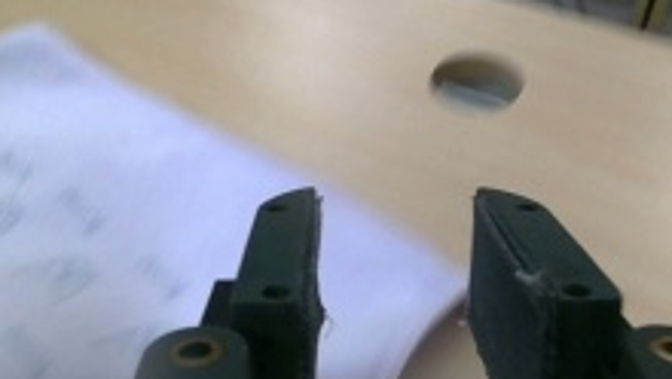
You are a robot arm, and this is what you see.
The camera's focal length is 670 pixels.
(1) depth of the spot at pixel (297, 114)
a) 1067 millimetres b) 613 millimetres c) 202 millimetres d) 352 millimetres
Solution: d
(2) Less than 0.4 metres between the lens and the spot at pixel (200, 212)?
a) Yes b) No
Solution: a
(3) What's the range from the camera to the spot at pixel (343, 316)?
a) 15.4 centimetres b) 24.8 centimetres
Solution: b
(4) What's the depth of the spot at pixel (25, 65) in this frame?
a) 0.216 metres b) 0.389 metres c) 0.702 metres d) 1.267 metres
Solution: b
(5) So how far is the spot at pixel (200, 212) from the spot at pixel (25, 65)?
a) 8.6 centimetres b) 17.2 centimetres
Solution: b
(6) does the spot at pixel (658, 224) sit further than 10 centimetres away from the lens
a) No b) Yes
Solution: b
